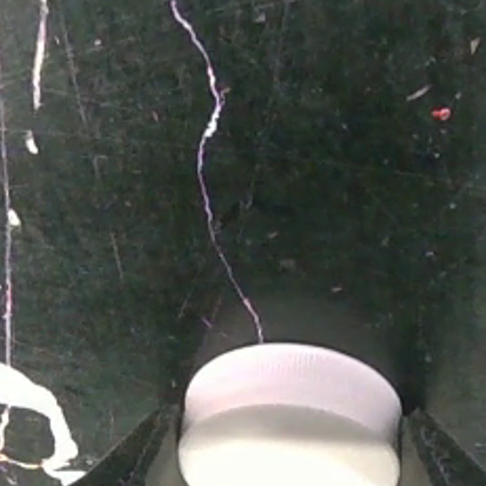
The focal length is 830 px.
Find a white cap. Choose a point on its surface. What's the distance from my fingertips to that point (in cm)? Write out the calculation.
Where the fingertips would meet: at (291, 431), depth ≈ 14.9 cm
White cap: at (287, 444), depth ≈ 13.6 cm
Forward = object depth - fingertip depth = 13.6 - 14.9 = -1.3 cm
Right of the fingertips ≈ -0.1 cm
Down from the fingertips ≈ 0.1 cm
Total distance = √(forward² + right² + down²) = √((-1.3)² + (-0.1)² + 0.1²) = 1.3 cm
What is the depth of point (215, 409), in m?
0.13
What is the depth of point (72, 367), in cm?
14.5
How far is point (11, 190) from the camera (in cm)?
11.7
